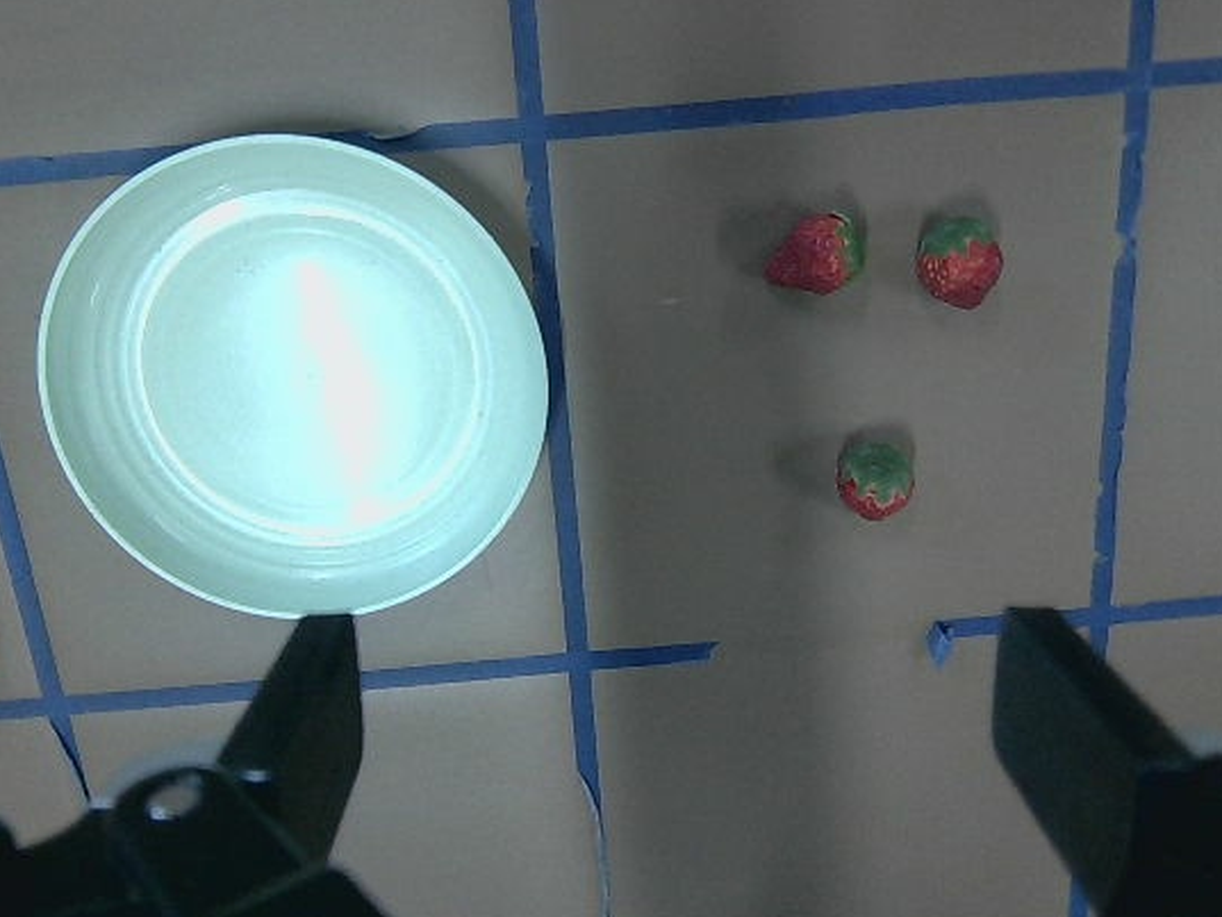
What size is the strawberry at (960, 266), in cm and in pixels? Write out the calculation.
Real size ≈ 3.4 cm
Opposite edges: (960, 217), (960, 306)
Size in pixels = 306 - 217 = 89 px
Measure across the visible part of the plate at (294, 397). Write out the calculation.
Real size ≈ 19.7 cm
Opposite edges: (39, 376), (545, 376)
Size in pixels = 545 - 39 = 506 px
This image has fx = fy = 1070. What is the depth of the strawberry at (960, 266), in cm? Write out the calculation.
Depth = focal length · real size / size in pixels = 1070 · 3.4 / 89 = 40.9 cm
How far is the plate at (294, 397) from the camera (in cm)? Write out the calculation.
Depth = focal length · real size / size in pixels = 1070 · 19.7 / 506 = 41.7 cm
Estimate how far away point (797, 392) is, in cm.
45.0
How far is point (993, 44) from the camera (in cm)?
41.1
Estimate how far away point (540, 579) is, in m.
0.47
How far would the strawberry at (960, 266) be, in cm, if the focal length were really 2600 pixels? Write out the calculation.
Depth = focal length · real size / size in pixels = 2600 · 3.4 / 89 = 99.3 cm
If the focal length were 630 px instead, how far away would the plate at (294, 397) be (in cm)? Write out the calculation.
Depth = focal length · real size / size in pixels = 630 · 19.7 / 506 = 24.5 cm
